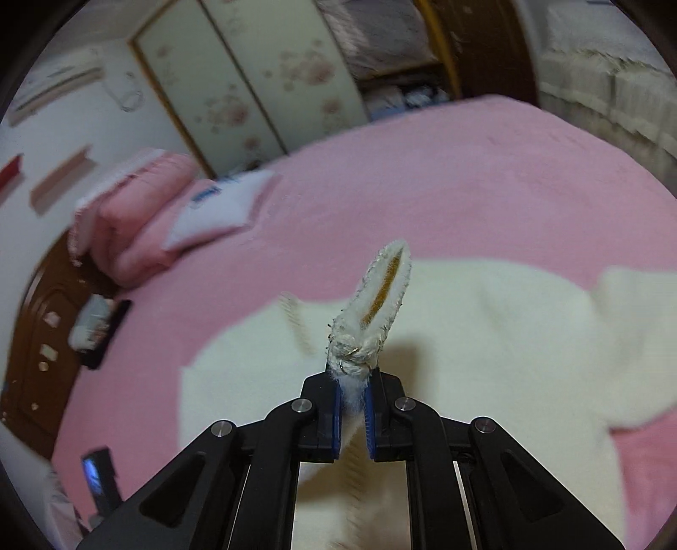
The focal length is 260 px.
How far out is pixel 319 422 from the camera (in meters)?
0.077

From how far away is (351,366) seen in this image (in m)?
0.101

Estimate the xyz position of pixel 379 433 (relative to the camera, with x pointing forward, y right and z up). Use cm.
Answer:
(7.2, 1.2, -4.7)

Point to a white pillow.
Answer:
(215,211)

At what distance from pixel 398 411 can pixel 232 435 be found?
0.176 feet

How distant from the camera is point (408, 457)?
67 millimetres

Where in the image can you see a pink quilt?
[132, 236]

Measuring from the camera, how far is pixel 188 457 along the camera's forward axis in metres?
0.053

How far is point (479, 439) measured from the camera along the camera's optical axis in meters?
0.060

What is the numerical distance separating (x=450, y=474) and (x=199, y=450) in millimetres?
70

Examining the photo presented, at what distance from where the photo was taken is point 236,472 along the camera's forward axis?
2.31 inches

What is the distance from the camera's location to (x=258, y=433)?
0.072m

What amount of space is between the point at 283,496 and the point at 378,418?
0.042m

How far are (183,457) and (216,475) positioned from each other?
13 millimetres

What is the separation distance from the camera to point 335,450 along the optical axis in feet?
0.222

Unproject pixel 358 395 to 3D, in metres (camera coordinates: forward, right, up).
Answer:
(0.099, 0.007, -0.045)
